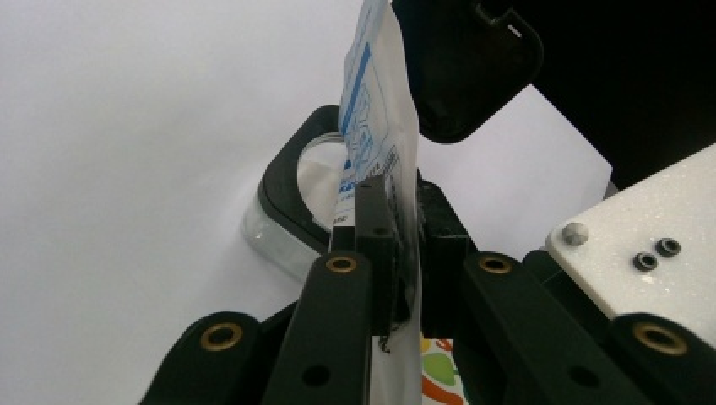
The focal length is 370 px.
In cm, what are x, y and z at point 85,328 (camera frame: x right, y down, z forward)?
(-14.1, 6.5, 18.8)

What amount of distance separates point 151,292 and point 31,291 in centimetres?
5.4

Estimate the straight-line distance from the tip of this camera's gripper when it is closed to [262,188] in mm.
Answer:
80

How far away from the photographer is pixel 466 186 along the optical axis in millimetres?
334

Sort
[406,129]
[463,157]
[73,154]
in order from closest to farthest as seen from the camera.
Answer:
1. [406,129]
2. [73,154]
3. [463,157]

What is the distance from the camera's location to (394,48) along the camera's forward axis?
3.98 inches

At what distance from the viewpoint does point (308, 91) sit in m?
0.297

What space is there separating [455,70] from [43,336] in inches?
9.54

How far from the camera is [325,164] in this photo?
0.193 m

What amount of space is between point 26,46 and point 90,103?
0.049 meters

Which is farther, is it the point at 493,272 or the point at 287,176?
the point at 287,176

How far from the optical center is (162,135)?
237mm

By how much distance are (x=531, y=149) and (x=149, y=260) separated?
36.8 centimetres

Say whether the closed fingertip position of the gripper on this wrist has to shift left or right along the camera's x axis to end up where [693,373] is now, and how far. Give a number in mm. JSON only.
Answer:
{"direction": "right", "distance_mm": 37}

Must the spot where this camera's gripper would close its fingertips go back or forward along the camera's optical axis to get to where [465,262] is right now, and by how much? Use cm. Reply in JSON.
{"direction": "back", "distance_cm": 3.7}

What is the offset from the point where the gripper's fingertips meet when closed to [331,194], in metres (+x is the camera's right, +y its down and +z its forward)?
(-0.023, -0.006, 0.075)

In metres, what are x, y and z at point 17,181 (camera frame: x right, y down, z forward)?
(-0.184, -0.012, 0.197)

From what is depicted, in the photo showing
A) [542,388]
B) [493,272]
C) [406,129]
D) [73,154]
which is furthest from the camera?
[73,154]

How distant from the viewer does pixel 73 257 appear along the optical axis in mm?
196

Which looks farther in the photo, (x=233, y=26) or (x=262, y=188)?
(x=233, y=26)

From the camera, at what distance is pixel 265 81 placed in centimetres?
28.3

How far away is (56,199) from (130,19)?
0.138m

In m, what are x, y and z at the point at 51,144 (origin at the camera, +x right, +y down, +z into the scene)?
(-0.177, -0.034, 0.210)

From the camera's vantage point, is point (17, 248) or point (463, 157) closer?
point (17, 248)

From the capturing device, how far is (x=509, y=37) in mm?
163

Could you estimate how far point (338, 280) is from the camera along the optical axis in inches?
2.73

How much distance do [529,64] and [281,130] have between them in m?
0.174
